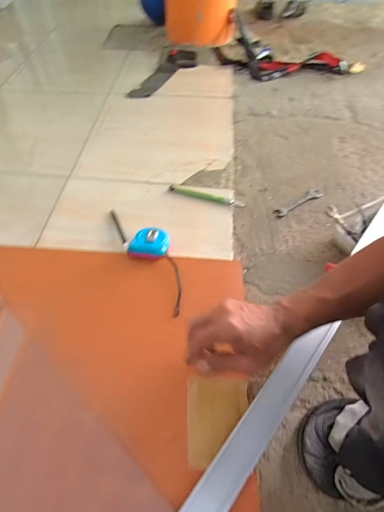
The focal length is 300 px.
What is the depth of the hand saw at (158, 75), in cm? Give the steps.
Opposite edges: (126, 97), (196, 51)
Real span parallel to the image plane: about 29.2 cm
Span in pixels = sqrt((196 - 126)^2 + (97 - 51)^2) = 84 px
Depth = focal length * real span / span in pixels = 300 * 29.2 / 84 = 104.3 cm
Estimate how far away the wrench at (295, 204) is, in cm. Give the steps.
Opposite edges: (275, 215), (321, 190)
Real span parallel to the image plane: about 12.0 cm
Span in pixels = sqrt((321 - 275)^2 + (215 - 190)^2) = 52 px
Depth = focal length * real span / span in pixels = 300 * 12.0 / 52 = 69.2 cm
